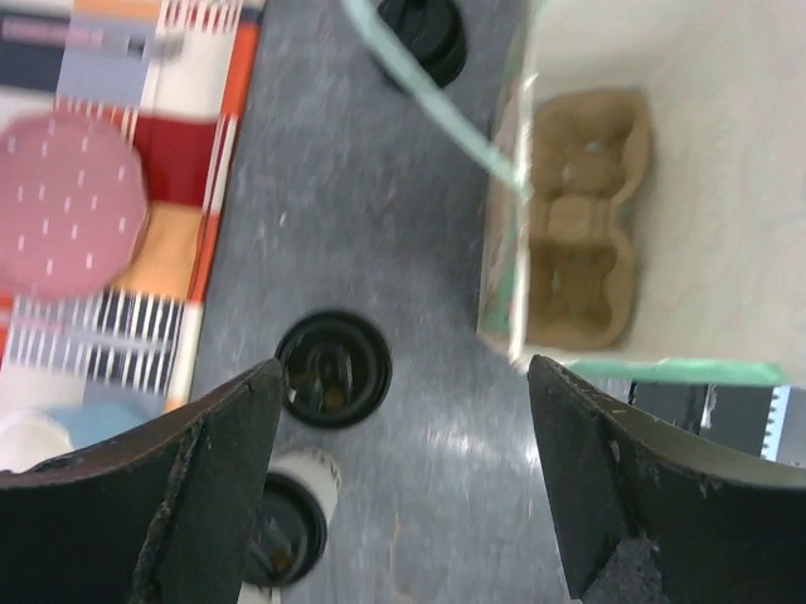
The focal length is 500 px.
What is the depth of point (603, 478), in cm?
9.0
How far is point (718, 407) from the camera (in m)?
0.43
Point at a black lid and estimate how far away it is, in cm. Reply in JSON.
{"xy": [334, 355], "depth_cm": 35.1}
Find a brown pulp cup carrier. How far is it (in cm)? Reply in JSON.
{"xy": [592, 151], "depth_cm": 43.9}
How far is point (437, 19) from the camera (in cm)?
42.4
